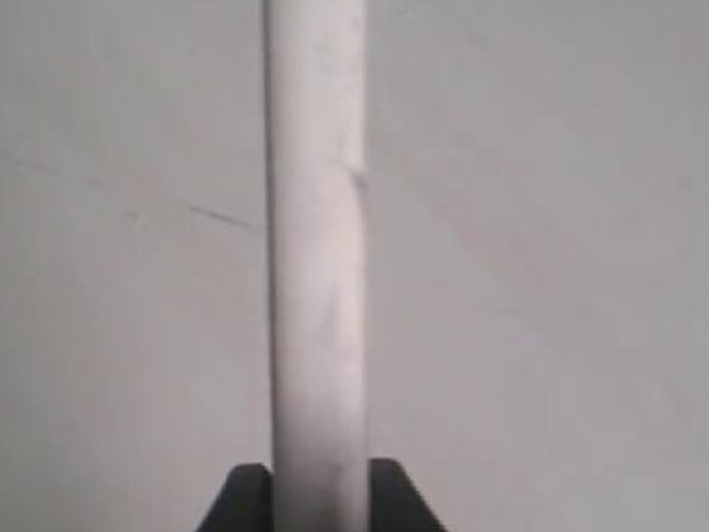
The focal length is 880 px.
20 centimeters: is the pale handle at pixel column 317, row 212 farther than that from the camera? Reply YES or NO.
NO
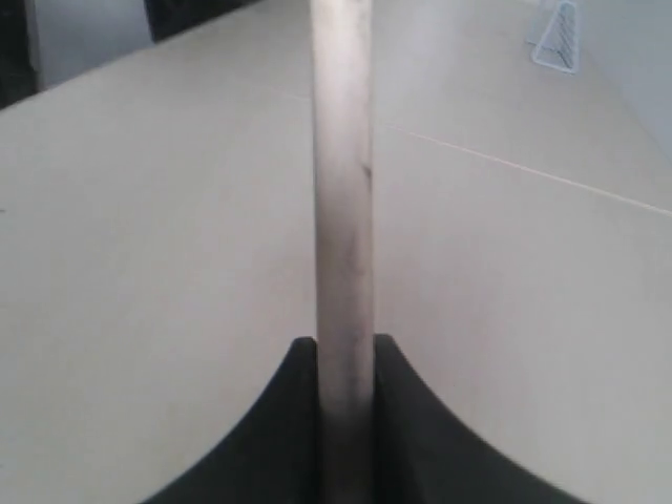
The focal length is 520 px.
20 centimeters: is the pale handle at pixel column 343, row 189 farther than that from the camera? Reply YES or NO.
NO
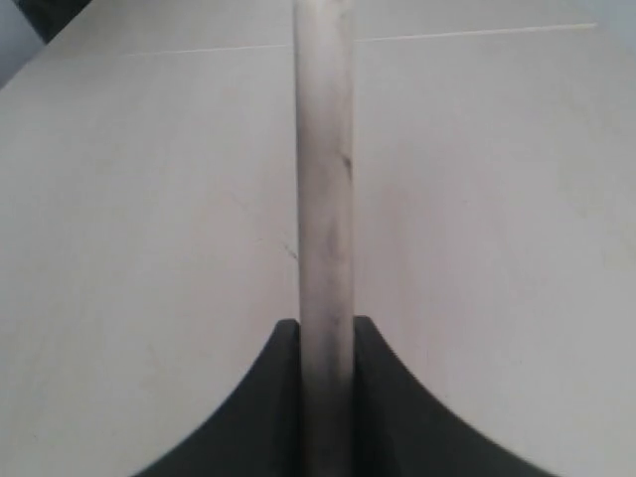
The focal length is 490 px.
5.8 centimeters: is the handle at pixel column 325, row 199 farther than that from the camera? Reply YES or NO.
YES
